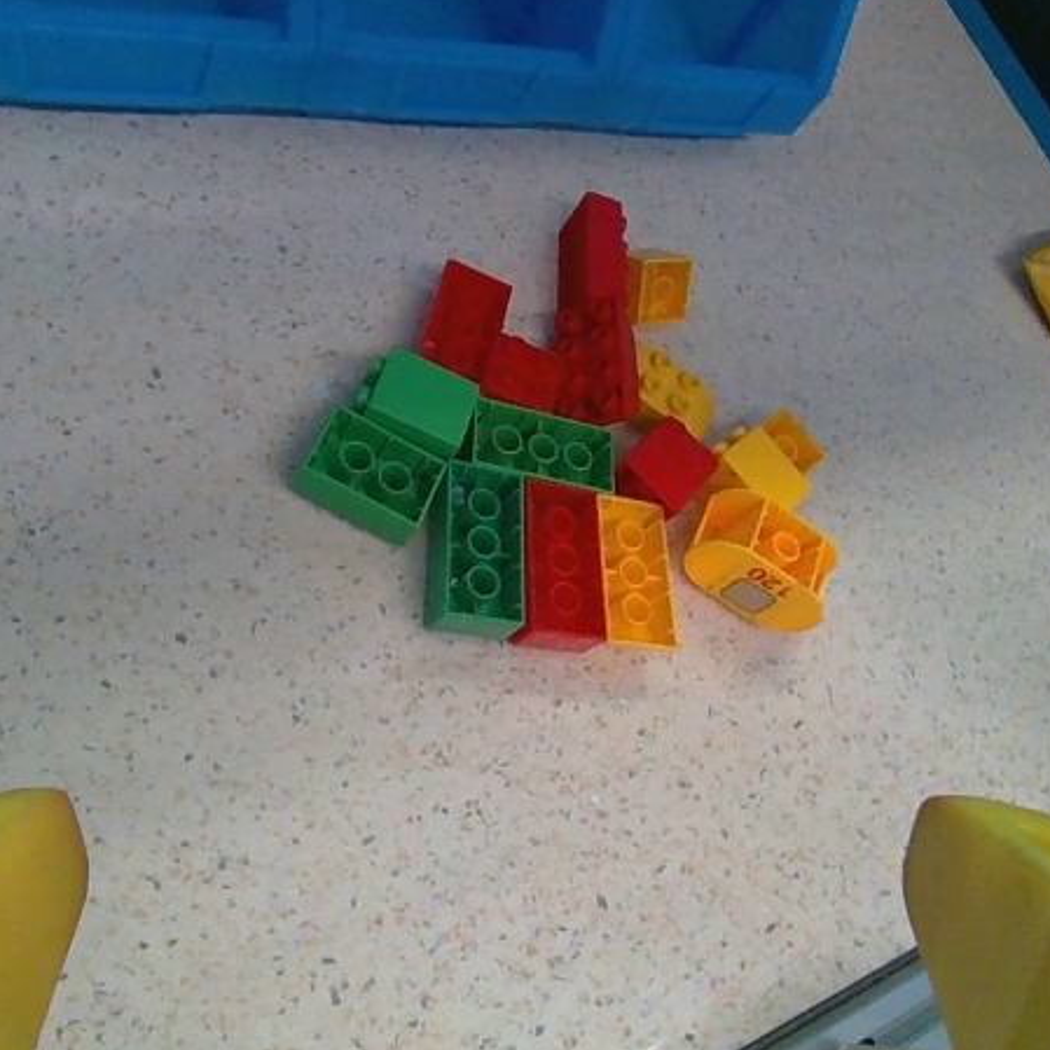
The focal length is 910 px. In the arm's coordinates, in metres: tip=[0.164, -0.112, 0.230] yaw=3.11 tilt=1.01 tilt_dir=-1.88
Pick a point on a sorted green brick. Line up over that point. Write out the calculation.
Sorted green brick: at (475, 539)
Spot straight below the gripper: (203, 929)
Error right in the image ~ 0.079 m
Error up in the image ~ 0.139 m
Image right, in the arm's axes = (cos(yaw), sin(yaw)) = (cos(3.11), sin(3.11)) = (-1.000, 0.032)
Image up, in the arm's axes = (-sin(yaw), cos(yaw)) = (-0.032, -1.000)
Move = error right * image right + error up * image up = 0.079 * (-1.000, 0.032) + 0.139 * (-0.032, -1.000) = (-0.083, -0.136) m
Target = tip + move = (0.164, -0.112) + (-0.083, -0.136) = (0.081, -0.248) m
Length of the move = sqrt((-0.083)**2 + (-0.136)**2) = 0.159 m
Already lined up (within 0.02 m)? 0.159 >= 0.02, so no
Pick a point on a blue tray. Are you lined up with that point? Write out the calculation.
Blue tray: at (616, 40)
Spot straight below the gripper: (203, 929)
Error right in the image ~ 0.123 m
Error up in the image ~ 0.384 m
Image right, in the arm's axes = (cos(yaw), sin(yaw)) = (cos(3.11), sin(3.11)) = (-1.000, 0.032)
Image up, in the arm's axes = (-sin(yaw), cos(yaw)) = (-0.032, -1.000)
Move = error right * image right + error up * image up = 0.123 * (-1.000, 0.032) + 0.384 * (-0.032, -1.000) = (-0.135, -0.380) m
Target = tip + move = (0.164, -0.112) + (-0.135, -0.380) = (0.029, -0.492) m
Length of the move = sqrt((-0.135)**2 + (-0.380)**2) = 0.403 m
Lined up (within 0.02 m)? 0.403 >= 0.02, so no
